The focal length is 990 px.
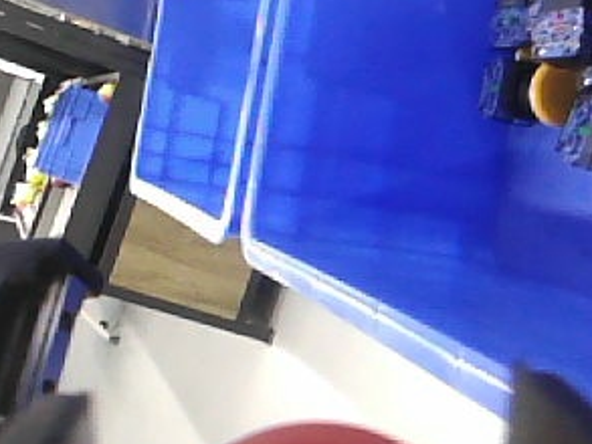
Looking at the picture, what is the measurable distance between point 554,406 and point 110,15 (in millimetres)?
978

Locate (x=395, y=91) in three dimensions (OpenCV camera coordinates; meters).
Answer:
(0.060, -0.079, 0.598)

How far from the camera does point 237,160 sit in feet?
2.056

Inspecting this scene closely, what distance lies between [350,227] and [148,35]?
1.721ft

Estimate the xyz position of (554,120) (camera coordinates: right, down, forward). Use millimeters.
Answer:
(139, -55, 531)

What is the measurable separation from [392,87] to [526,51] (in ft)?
0.269

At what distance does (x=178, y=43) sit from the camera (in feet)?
3.273

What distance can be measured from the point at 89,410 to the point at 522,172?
19.89 inches

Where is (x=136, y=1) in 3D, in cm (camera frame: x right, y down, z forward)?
(-16.8, -23.2, 103.1)

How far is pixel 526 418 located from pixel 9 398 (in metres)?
0.116

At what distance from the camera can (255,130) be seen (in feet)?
1.978

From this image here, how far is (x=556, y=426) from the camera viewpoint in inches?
3.93

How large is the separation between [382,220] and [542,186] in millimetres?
96

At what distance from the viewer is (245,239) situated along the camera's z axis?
57.2 centimetres

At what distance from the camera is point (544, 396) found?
0.352 ft

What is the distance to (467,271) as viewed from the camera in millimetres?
594

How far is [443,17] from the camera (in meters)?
0.604

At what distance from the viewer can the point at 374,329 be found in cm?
39.1
